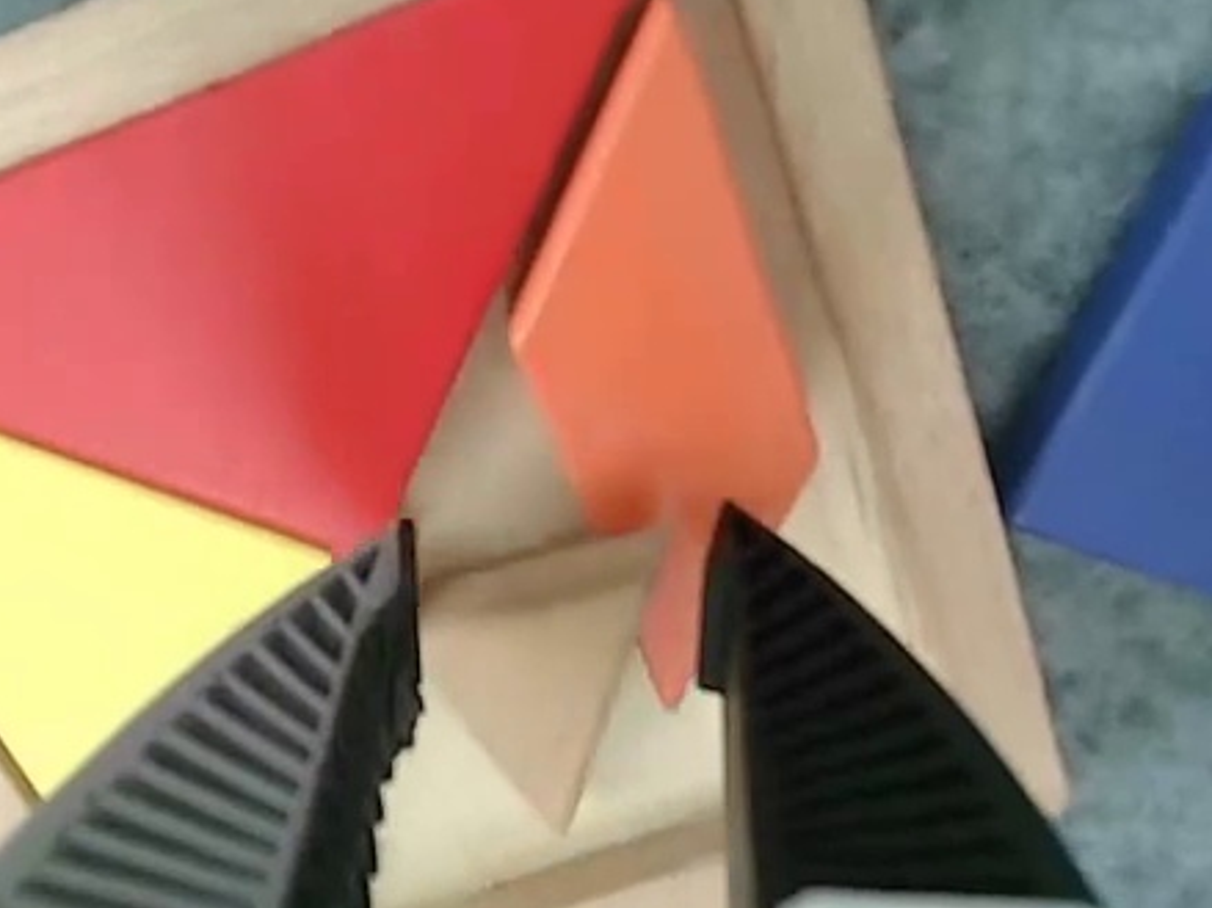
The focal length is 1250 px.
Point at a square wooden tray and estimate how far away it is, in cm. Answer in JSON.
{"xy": [871, 161], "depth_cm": 11.2}
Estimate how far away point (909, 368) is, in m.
0.119
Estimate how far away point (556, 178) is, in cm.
11.4
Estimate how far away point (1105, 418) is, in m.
0.125
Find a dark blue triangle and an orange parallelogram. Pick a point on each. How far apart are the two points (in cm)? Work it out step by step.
Dark blue triangle: at (1202, 396), depth ~ 12.5 cm
Orange parallelogram: at (663, 338), depth ~ 11.6 cm
Offset in the image plane ~ 5.4 cm
Depth offset = 12.5 - 11.6 = 0.9 cm
Distance = sqrt(offset in the image plane**2 + depth offset**2) = sqrt(5.4**2 + 0.9**2) = 5.5 cm
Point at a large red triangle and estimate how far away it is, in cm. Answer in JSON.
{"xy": [197, 274], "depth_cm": 11.3}
